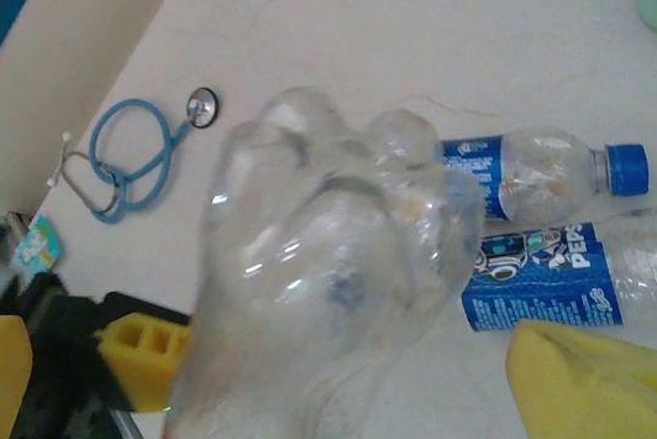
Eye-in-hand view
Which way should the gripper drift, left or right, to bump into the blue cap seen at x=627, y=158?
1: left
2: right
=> 2
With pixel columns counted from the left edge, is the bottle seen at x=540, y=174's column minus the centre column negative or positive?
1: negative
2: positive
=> 2
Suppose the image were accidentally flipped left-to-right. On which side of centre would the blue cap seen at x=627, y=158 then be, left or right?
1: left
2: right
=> 1
